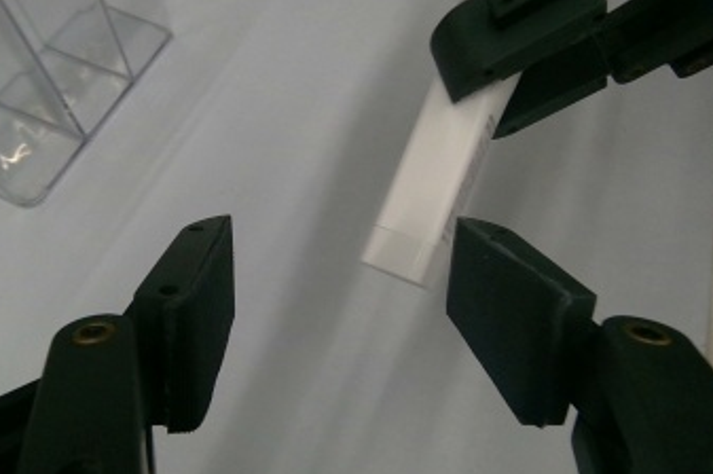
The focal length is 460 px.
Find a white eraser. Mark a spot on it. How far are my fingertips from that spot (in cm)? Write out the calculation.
Where the fingertips would meet: pixel (354, 256), depth ≈ 11.2 cm
White eraser: pixel (407, 248), depth ≈ 13.1 cm
Ahead = object depth − fingertip depth = 13.1 − 11.2 = 1.9 cm
Right of the fingertips ≈ 1.7 cm
Down from the fingertips ≈ -0.2 cm
Straight-line distance = √(ahead² + right² + down²) = √(1.9² + 1.7² + (-0.2)²) = 2.6 cm
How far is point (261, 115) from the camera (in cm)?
24.0
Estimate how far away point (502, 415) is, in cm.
18.5
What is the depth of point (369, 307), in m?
0.200
